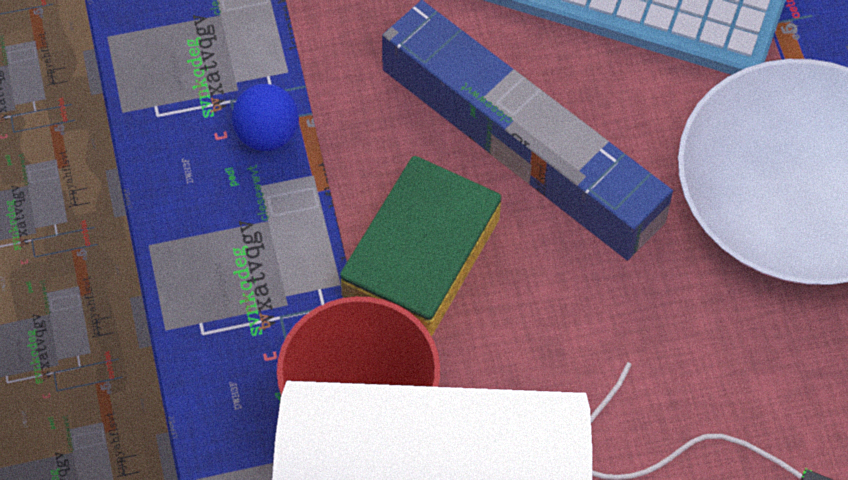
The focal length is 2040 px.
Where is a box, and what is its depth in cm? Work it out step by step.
Pixel: (526, 130)
Edge pixels: (393, 25), (656, 230)
Size in pixels = sqrt((656 - 393)^2 + (230 - 25)^2) = 333 px
Actual size ≈ 21.4 cm
Depth = focal length * actual size / size in pixels = 2040 * 21.4 / 333 = 131.1 cm
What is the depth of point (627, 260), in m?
1.278
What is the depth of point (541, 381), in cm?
124.0
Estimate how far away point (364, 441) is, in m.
0.649
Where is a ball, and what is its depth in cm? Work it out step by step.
Pixel: (265, 117)
Edge pixels: (232, 117), (298, 117)
Size in pixels = 298 - 232 = 66 px
Actual size ≈ 4.2 cm
Depth = focal length * actual size / size in pixels = 2040 * 4.2 / 66 = 129.8 cm
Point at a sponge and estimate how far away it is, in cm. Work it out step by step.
Pixel: (422, 241)
Edge pixels: (374, 218), (468, 272)
Size in pixels = sqrt((468 - 374)^2 + (272 - 218)^2) = 108 px
Actual size ≈ 6.7 cm
Depth = focal length * actual size / size in pixels = 2040 * 6.7 / 108 = 126.6 cm
